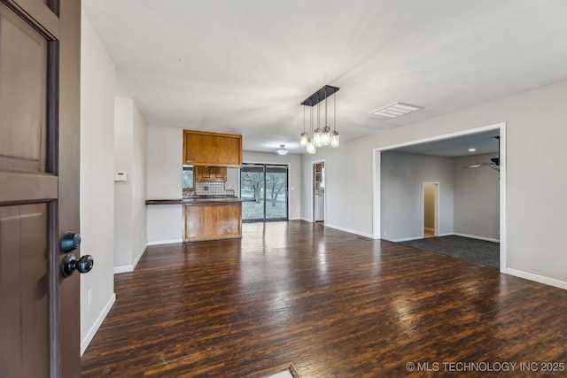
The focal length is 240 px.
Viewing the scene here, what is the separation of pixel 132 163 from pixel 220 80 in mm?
1766

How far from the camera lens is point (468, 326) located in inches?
85.0

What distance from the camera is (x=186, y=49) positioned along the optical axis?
7.49 ft

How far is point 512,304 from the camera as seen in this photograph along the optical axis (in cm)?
258

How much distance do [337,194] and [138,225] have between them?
16.9ft

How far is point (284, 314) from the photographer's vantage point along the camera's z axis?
2.36 meters

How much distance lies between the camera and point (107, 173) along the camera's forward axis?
2334 millimetres

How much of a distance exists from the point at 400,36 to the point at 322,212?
700 centimetres

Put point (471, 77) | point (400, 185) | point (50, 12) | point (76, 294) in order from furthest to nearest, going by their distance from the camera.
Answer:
point (400, 185) → point (471, 77) → point (76, 294) → point (50, 12)

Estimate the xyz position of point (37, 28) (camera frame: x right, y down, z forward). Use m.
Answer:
(-0.73, -0.48, 0.71)

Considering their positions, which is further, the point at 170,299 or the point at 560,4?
the point at 170,299

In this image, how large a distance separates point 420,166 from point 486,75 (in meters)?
4.95

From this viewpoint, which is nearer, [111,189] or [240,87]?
[111,189]

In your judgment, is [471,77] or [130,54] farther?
[471,77]

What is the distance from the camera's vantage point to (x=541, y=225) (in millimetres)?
3158

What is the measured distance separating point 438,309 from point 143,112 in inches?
199

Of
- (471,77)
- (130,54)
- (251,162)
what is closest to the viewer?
(130,54)

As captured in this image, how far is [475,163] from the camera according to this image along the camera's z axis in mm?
7371

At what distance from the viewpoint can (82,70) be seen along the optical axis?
176 centimetres

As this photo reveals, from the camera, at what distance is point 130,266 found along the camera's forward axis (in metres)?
3.47

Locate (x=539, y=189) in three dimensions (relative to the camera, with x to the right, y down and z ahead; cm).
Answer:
(340, 1, 318)

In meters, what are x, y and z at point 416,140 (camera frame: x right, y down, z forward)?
(2.65, -0.97, 4.75)

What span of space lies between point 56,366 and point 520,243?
190 inches
